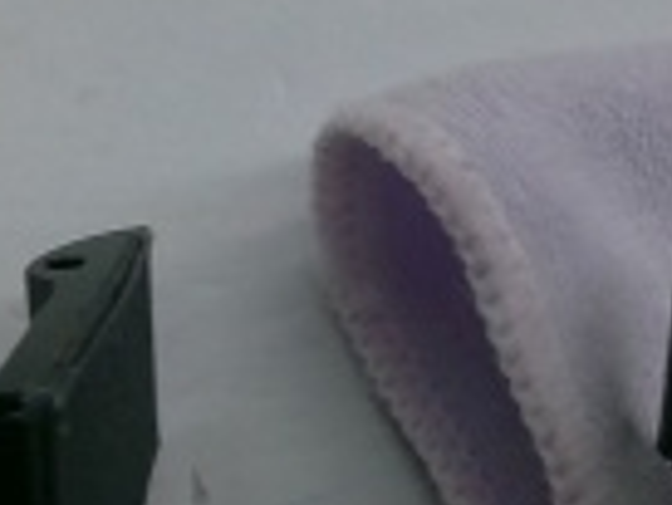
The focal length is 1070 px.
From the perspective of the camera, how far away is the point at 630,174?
112mm

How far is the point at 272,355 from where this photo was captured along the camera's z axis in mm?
114

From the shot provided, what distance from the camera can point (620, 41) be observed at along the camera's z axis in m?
0.154

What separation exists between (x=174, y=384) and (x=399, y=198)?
0.033 metres

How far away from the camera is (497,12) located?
15.2 cm

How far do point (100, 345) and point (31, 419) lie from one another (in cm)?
1.2

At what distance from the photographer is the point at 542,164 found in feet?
0.343

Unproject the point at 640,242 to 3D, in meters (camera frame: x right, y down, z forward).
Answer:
(0.031, -0.001, 0.108)

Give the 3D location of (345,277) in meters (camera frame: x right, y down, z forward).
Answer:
(0.001, 0.002, 0.107)

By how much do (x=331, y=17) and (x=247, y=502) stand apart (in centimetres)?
7.0

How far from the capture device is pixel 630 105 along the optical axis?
116mm

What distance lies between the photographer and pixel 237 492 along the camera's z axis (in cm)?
10.5

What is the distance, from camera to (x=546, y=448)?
0.085 metres

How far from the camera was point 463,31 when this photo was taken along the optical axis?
0.148 meters

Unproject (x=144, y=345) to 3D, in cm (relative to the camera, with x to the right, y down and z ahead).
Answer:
(-1.6, 0.8, 8.8)
